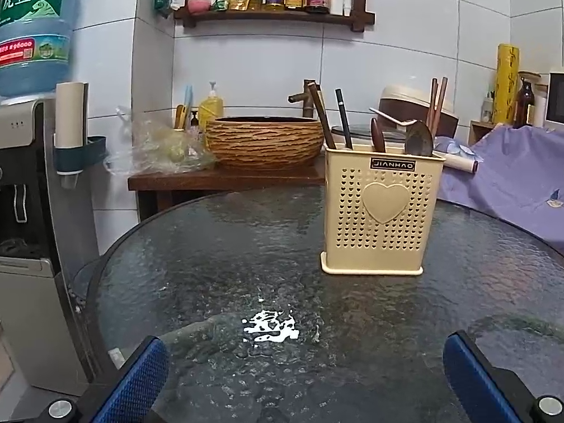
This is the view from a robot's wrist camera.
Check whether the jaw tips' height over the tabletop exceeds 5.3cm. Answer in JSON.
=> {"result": true}
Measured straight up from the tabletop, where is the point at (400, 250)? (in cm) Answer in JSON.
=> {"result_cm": 3.7}
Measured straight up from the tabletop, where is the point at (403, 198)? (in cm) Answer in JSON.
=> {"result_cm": 10.6}
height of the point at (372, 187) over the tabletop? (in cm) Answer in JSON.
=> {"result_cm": 11.7}
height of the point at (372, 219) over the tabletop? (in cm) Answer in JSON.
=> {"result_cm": 7.7}
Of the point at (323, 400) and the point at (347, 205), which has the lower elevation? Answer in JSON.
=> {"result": "point at (323, 400)"}
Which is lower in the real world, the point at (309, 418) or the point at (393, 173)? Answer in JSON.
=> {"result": "point at (309, 418)"}
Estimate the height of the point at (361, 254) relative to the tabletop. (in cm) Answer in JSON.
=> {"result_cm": 3.0}
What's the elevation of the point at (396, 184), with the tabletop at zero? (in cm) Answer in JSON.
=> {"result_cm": 12.3}
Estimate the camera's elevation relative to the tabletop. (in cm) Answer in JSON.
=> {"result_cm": 20.8}
